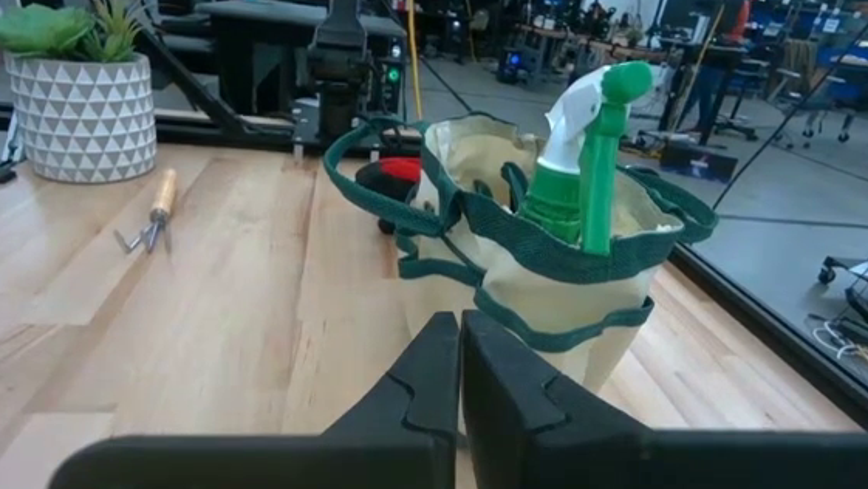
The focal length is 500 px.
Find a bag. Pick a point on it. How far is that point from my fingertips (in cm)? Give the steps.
Where the fingertips would meet: pixel (462, 331), depth ≈ 10.9 cm
Bag: pixel (565, 296), depth ≈ 23.1 cm
Ahead = object depth − fingertip depth = 23.1 − 10.9 = 12.2 cm
Right of the fingertips ≈ 5.9 cm
Down from the fingertips ≈ 0.5 cm
Total distance = √(ahead² + right² + down²) = √(12.2² + 5.9² + 0.5²) = 13.6 cm
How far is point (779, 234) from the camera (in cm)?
311.3
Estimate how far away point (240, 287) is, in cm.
40.2
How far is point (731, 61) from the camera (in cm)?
404.4
